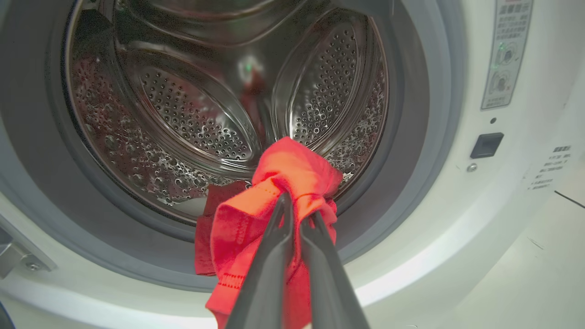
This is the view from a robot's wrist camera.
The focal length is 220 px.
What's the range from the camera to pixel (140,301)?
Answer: 23.9 cm
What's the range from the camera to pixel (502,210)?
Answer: 21.0 cm
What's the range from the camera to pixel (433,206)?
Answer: 20.7 cm
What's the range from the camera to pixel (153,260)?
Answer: 20.9 cm
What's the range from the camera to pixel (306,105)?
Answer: 47.2 cm
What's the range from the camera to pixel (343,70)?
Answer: 42.9 cm
